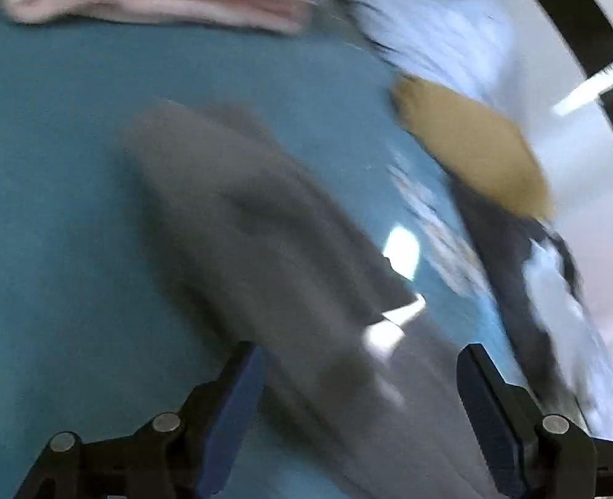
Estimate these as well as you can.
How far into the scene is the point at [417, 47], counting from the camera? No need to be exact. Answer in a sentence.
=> The point at [417, 47] is at a depth of 63 centimeters.
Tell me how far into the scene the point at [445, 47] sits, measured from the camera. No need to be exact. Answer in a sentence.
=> The range from the camera to the point at [445, 47] is 76 centimeters.
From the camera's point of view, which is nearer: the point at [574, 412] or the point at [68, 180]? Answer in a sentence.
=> Comparing how far the point at [574, 412] and the point at [68, 180] are from the camera, the nearer is the point at [68, 180].
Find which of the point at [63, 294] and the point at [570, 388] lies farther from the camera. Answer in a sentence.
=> Comparing the point at [570, 388] and the point at [63, 294], the more distant object is the point at [570, 388].
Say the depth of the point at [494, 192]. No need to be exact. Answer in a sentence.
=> The point at [494, 192] is at a depth of 55 centimeters.
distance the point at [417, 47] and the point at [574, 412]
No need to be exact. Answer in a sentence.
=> The distance of the point at [417, 47] from the point at [574, 412] is about 83 centimeters.
